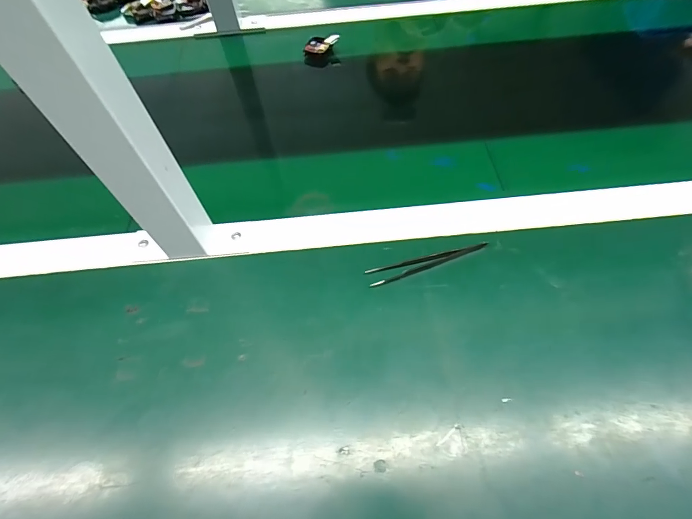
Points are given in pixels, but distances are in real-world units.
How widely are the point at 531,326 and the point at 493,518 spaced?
0.145 meters

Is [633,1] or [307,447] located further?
[633,1]

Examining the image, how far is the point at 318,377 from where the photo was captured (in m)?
0.297

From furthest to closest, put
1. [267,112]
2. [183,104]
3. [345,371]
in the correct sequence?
1. [267,112]
2. [183,104]
3. [345,371]

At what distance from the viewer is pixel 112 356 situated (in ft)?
1.027

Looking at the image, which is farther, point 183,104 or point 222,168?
point 222,168

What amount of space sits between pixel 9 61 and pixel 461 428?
362mm

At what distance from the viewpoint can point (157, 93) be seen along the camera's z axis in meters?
0.571

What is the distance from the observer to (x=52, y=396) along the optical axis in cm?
29.8

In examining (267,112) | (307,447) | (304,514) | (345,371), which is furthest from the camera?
(267,112)

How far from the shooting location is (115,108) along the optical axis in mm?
227

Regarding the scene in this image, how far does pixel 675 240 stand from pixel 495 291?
189mm

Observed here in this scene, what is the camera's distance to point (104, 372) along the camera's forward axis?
1.007 feet

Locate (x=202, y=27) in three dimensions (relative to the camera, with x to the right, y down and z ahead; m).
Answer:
(-0.235, -0.379, 0.592)

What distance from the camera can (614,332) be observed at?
29.6 centimetres

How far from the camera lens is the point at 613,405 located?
27.4 centimetres

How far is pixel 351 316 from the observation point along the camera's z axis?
31.9 centimetres

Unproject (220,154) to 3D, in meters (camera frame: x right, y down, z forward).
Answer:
(-0.247, -0.208, 0.714)

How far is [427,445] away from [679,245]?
1.019 feet

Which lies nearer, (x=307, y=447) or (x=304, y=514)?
(x=304, y=514)

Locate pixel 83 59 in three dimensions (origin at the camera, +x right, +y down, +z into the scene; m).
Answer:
(-0.147, -0.112, 0.202)

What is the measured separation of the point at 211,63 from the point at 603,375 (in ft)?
2.270

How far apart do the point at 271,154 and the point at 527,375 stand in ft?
2.198
